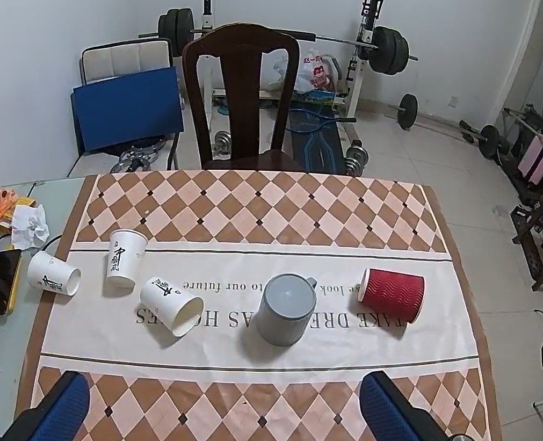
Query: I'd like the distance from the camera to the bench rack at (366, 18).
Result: The estimated depth of the bench rack at (366, 18) from the camera is 1.747 m.
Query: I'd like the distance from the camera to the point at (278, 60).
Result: The estimated depth of the point at (278, 60) from the camera is 2.004 m.
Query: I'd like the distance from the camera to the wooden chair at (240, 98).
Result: The estimated depth of the wooden chair at (240, 98) from the camera is 1.150 m.
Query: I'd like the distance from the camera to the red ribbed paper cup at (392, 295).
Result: The estimated depth of the red ribbed paper cup at (392, 295) from the camera is 0.522 m.
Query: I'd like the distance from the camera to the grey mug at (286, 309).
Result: The estimated depth of the grey mug at (286, 309) from the camera is 0.444 m.
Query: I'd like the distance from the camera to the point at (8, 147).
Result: The estimated depth of the point at (8, 147) from the camera is 0.730 m.
